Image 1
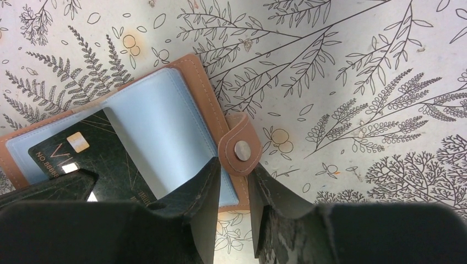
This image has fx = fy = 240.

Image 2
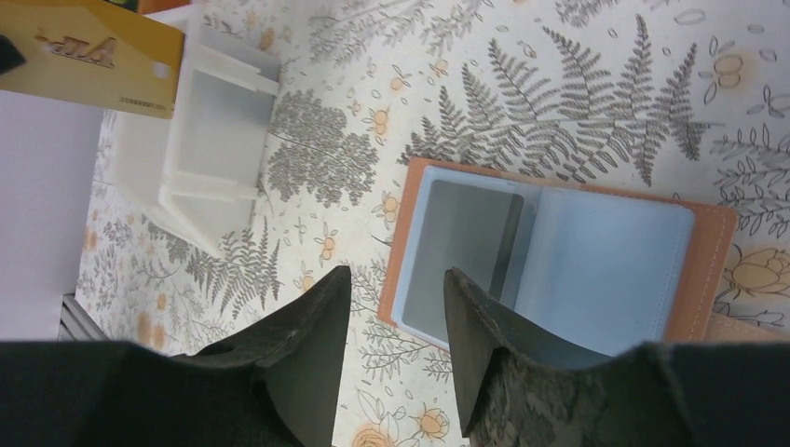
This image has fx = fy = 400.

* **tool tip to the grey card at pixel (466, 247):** 0.07 metres.
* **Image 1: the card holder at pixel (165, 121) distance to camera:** 0.15 metres.
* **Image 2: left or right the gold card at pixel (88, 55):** Left.
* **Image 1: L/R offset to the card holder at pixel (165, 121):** 0.04 metres left.
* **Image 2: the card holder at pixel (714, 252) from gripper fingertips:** 0.12 metres.
